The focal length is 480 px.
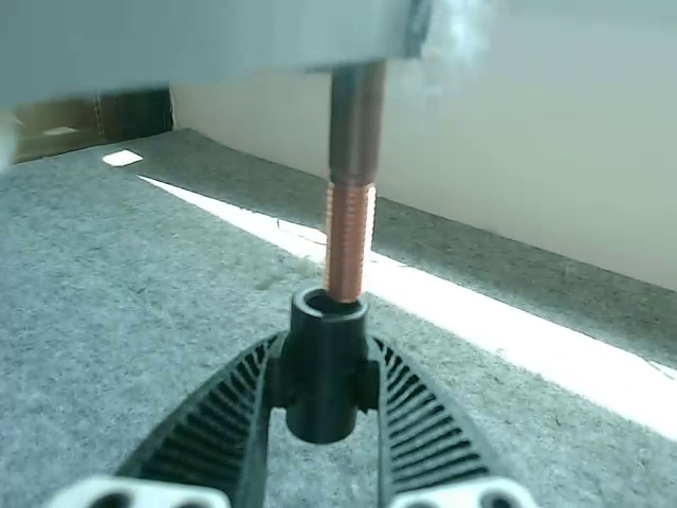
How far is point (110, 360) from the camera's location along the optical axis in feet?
1.00

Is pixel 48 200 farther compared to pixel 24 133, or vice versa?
pixel 24 133

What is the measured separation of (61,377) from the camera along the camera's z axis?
0.29m

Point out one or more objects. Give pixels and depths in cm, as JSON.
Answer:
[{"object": "sleeve", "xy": [325, 385], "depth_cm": 11.2}]

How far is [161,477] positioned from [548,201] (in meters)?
0.45

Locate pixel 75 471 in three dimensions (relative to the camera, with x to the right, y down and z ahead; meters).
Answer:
(-0.137, 0.108, 0.237)

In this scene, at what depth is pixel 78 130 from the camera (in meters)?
0.71

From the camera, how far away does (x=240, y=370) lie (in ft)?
0.34

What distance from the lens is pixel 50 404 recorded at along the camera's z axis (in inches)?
10.69

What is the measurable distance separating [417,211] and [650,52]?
0.25 m

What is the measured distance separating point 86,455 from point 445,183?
399mm

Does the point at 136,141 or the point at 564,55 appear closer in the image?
the point at 564,55

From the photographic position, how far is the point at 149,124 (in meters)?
0.73

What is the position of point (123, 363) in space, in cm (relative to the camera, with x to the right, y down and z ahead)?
(-14.4, 6.9, 30.4)

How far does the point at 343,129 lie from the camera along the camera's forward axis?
3.45 inches

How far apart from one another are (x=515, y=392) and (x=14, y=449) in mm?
283

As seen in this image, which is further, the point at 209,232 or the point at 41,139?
the point at 41,139

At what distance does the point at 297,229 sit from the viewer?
1.571 ft
